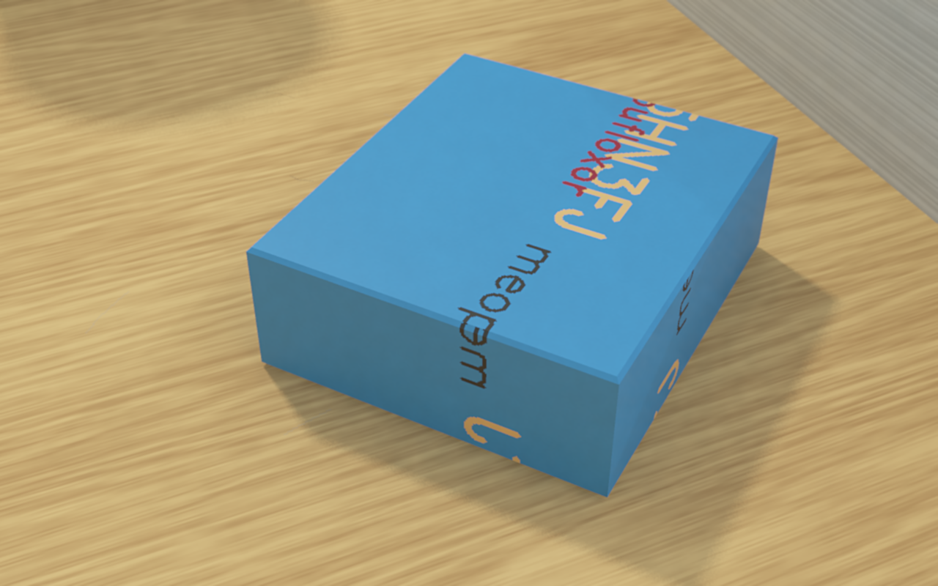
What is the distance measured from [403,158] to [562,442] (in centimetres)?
6.9

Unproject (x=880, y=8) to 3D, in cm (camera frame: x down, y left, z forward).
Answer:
(-6.4, -9.2, 28.4)

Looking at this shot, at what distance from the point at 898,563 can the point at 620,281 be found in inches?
2.61

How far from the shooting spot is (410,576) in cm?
21.0

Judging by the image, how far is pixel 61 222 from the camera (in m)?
0.29

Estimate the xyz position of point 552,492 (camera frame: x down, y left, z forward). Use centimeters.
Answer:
(3.5, -1.5, 22.4)

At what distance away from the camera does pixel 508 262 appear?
0.747ft

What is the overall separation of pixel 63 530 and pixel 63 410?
0.03 metres

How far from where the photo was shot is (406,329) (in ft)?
0.73

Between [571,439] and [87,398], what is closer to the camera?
[571,439]

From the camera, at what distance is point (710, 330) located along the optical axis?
25.7 cm

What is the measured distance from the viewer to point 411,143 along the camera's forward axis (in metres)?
0.26

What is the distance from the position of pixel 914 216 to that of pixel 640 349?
0.358 ft

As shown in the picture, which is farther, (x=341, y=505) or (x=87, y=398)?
(x=87, y=398)

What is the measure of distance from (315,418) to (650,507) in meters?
0.06

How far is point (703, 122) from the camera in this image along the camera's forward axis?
264 mm

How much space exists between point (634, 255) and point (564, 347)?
2.9 cm

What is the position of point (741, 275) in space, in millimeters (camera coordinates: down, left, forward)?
(-4, -58, 271)

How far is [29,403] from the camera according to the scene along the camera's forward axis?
0.24m

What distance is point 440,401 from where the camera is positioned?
0.23 meters
